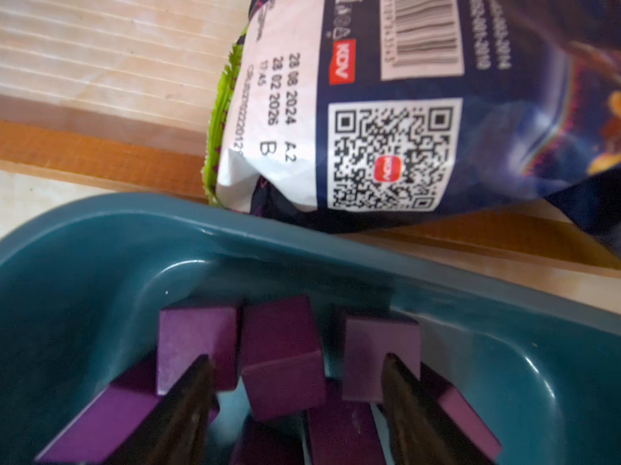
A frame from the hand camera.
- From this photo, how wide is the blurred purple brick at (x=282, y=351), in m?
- ~0.028 meters
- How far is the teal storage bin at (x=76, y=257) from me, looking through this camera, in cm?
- ~8.0 centimeters
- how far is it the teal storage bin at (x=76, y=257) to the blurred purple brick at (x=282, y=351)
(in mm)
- ~70 millimeters
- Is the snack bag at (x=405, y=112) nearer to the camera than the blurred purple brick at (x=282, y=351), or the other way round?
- the snack bag
